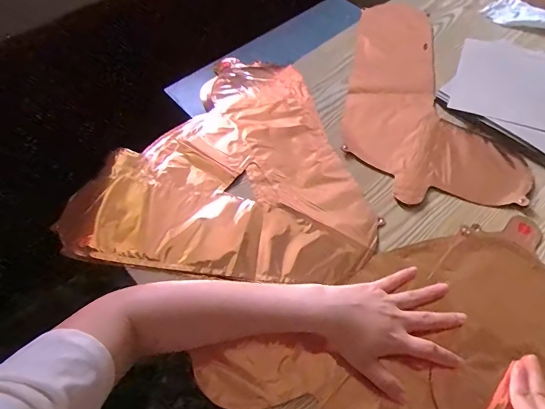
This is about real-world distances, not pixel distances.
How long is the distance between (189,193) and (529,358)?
43.4 cm

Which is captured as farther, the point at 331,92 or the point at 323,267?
the point at 331,92

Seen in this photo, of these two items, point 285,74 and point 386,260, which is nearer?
point 386,260

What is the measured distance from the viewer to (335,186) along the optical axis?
1.799 ft

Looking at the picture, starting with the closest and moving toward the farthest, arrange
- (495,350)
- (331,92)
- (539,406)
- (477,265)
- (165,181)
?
(539,406) → (495,350) → (477,265) → (165,181) → (331,92)

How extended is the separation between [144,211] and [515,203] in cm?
48.4

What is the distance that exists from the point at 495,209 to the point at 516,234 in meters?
0.038

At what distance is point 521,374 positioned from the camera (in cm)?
40.8

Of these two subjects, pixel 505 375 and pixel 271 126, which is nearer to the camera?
pixel 505 375

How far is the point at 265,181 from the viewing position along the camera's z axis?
1.827 feet

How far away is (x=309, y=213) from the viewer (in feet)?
1.715

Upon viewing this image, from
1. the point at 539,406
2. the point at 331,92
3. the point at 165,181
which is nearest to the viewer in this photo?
the point at 539,406

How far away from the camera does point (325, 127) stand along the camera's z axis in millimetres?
607

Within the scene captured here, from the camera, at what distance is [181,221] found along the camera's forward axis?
0.527 metres

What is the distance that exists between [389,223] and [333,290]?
142 millimetres

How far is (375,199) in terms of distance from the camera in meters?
0.534

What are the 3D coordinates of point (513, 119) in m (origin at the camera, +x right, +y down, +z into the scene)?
(0.338, -0.120, 0.574)

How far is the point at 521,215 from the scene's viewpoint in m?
0.513

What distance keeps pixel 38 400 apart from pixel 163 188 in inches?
12.57

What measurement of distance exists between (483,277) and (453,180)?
136mm

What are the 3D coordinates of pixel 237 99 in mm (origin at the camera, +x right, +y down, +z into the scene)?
(-56, -166, 646)

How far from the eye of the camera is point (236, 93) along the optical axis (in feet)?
2.149

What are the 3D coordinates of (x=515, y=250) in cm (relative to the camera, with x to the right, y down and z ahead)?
(29.1, 5.5, 48.9)
